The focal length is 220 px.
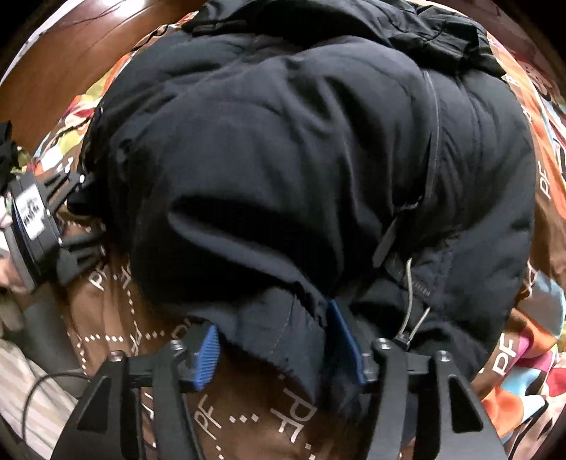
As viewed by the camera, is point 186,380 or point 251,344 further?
point 251,344

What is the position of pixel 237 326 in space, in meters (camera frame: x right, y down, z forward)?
(-0.019, 0.036, 0.092)

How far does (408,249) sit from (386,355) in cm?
6.3

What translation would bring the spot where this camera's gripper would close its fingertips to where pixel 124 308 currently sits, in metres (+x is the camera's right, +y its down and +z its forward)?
(-0.159, 0.027, 0.044)

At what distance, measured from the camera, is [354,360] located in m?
0.069

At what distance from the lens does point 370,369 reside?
0.061 m

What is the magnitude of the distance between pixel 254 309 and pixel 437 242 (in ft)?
0.342

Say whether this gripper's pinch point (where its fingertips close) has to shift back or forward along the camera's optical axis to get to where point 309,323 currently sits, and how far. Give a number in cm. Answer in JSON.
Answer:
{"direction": "back", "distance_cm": 3.1}

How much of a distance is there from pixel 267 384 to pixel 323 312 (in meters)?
0.066

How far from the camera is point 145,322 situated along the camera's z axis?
0.163 m

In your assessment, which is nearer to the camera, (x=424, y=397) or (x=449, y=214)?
(x=424, y=397)

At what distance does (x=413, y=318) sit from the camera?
0.093 metres

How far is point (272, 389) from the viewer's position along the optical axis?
0.118 meters

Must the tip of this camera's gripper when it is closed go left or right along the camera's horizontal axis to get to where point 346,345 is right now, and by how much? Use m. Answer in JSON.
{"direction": "right", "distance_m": 0.026}

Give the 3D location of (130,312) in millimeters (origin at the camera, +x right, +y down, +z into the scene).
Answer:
(-147, 65, 170)

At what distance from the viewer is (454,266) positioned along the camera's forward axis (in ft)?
0.300

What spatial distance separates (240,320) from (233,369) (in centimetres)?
6.5

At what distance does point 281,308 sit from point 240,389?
0.080 m

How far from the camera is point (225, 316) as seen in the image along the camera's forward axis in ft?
0.304

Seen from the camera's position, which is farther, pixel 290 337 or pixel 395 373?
pixel 290 337

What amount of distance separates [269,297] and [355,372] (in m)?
0.049

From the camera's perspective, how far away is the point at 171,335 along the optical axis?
0.500 feet

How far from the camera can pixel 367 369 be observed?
6.2cm

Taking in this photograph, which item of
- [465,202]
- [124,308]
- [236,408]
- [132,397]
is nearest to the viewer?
[132,397]

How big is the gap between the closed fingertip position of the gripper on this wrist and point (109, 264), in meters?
0.206

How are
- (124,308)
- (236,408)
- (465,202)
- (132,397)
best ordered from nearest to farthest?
(132,397) < (465,202) < (236,408) < (124,308)

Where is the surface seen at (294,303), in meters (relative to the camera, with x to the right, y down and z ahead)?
(0.006, 0.026, 0.096)
